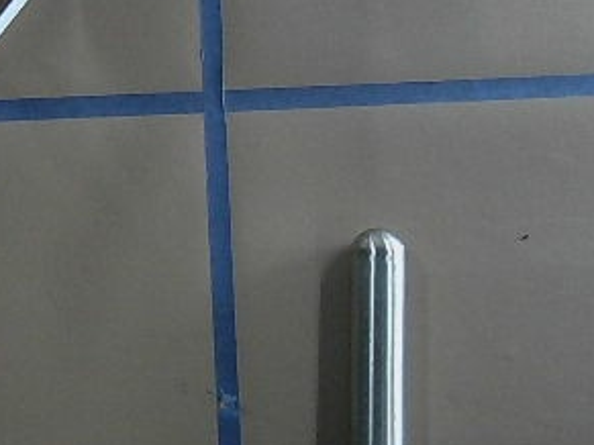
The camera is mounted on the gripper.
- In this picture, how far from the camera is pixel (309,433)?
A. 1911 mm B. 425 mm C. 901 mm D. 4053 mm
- B
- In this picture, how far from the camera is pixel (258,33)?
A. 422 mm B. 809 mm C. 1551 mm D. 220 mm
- A
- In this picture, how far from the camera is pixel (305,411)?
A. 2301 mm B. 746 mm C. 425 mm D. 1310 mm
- C
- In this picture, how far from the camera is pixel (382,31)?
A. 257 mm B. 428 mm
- B
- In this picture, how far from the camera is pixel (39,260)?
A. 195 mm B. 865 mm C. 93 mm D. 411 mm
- D
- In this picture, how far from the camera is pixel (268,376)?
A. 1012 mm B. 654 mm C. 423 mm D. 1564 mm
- C
